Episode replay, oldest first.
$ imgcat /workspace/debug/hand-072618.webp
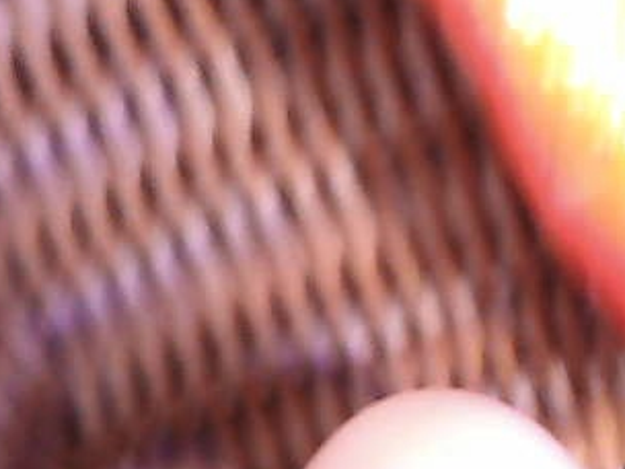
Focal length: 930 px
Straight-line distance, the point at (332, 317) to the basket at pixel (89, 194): four centimetres.
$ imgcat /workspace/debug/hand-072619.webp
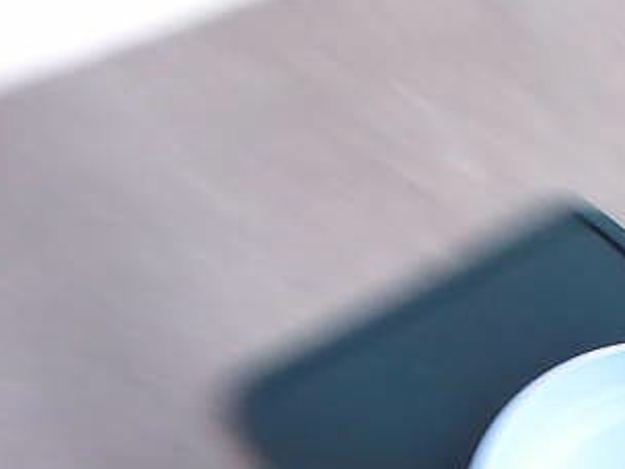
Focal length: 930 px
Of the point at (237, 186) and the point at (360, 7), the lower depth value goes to the point at (237, 186).
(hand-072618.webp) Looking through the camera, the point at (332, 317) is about fourteen centimetres away.
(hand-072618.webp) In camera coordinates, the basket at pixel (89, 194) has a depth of thirteen centimetres.
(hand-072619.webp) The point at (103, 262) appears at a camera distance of sixty-one centimetres.
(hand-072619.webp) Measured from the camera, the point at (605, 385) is forty-four centimetres away.
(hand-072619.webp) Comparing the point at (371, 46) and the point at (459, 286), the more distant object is the point at (371, 46).
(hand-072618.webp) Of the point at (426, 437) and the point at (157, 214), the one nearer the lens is the point at (426, 437).
